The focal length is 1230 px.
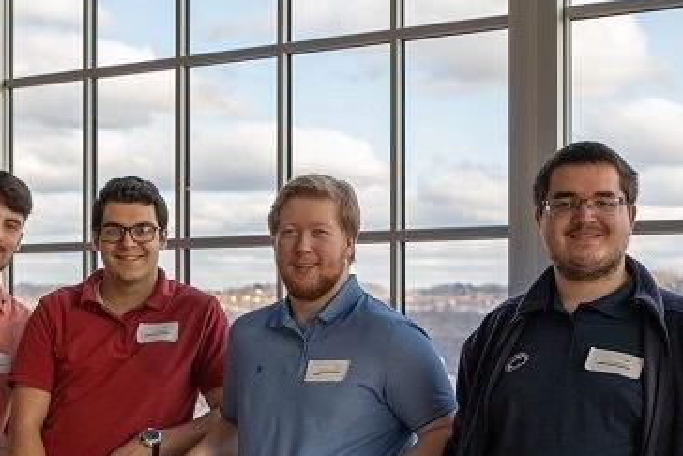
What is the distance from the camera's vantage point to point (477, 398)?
7.62 feet

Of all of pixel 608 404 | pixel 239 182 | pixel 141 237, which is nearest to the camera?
pixel 608 404

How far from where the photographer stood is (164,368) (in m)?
2.92

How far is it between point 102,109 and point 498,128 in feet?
4.44

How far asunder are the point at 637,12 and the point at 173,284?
1.28 m

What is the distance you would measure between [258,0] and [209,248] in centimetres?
73

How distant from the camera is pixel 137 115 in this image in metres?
3.78

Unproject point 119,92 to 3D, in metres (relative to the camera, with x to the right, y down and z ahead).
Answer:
(-0.69, -0.42, 3.82)

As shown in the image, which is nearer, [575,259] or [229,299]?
[575,259]

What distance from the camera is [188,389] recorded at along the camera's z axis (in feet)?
9.70

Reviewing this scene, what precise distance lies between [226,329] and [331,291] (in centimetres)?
49

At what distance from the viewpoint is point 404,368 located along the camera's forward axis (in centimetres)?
255

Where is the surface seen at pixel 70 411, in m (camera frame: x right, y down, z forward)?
(-0.65, 0.44, 2.92)

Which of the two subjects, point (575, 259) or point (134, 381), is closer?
point (575, 259)

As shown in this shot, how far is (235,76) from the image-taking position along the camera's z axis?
11.8 ft

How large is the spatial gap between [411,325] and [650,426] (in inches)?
25.6

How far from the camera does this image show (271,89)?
11.5 ft

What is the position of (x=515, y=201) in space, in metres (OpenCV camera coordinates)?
(0.42, -0.06, 3.04)

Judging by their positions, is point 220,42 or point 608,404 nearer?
point 608,404

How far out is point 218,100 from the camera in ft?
11.9

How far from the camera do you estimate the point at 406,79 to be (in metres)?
3.31

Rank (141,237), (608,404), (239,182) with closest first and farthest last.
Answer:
(608,404), (141,237), (239,182)

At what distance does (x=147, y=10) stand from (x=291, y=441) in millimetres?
1723
